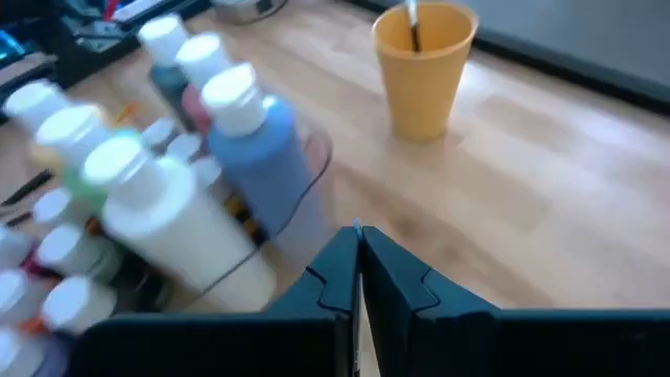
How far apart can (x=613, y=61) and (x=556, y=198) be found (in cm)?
18.8

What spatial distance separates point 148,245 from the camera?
165 millimetres

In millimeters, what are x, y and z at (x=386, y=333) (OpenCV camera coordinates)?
(12, 34, 78)

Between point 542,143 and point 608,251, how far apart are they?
0.360 ft

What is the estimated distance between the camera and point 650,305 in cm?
22.4

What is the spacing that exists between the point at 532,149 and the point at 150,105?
18.21 inches

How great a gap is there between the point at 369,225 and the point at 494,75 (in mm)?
231

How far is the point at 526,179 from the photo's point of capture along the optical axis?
29.6 centimetres

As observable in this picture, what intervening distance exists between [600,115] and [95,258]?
1.437ft

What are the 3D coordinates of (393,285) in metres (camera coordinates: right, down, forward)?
(0.013, 0.021, 0.071)

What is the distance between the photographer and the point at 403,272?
7.3 centimetres

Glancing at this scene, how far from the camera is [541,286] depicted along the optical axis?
0.243m

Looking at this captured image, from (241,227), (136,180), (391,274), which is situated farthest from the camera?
(241,227)

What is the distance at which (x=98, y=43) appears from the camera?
536 millimetres

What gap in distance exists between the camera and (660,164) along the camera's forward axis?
0.282 metres

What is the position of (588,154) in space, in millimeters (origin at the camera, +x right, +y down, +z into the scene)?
(228, -28, 300)

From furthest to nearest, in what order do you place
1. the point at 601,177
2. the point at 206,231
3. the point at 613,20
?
the point at 613,20, the point at 601,177, the point at 206,231

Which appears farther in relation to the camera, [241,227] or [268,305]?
[268,305]

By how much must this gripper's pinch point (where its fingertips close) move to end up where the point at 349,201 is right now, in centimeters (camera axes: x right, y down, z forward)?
(0.4, -0.4, 20.5)

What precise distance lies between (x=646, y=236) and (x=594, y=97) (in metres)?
0.153

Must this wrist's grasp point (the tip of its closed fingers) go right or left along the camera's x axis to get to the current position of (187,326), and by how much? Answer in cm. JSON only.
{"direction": "left", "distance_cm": 2.5}

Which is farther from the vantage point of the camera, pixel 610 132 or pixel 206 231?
pixel 610 132

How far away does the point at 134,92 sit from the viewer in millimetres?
484

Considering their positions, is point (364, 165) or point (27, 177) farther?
point (27, 177)

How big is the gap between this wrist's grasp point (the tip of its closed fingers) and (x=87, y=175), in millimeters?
125

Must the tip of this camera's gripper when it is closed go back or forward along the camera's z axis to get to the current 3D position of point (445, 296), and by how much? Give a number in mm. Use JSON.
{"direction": "back", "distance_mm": 46}

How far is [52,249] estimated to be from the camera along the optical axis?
208mm
